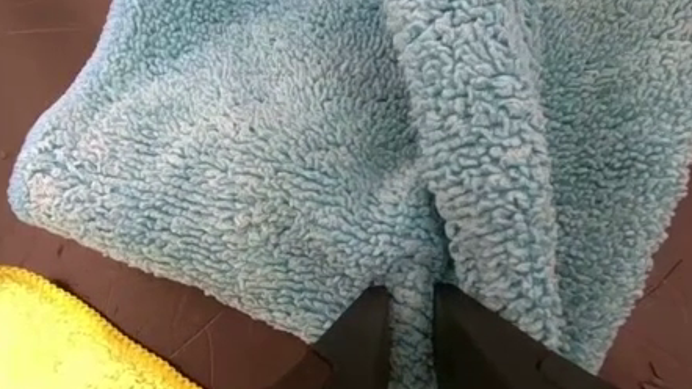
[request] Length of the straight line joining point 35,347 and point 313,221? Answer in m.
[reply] They're about 0.091m apart.
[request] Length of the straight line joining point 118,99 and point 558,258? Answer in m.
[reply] They're about 0.114m apart.
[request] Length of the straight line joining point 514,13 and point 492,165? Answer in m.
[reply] They're about 0.035m apart.
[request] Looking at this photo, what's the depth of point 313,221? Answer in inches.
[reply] Roughly 4.5in from the viewpoint.
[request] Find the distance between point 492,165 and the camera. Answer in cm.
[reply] It's about 10.0cm away.
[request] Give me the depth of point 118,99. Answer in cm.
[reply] Point 118,99 sits about 13.3cm away.
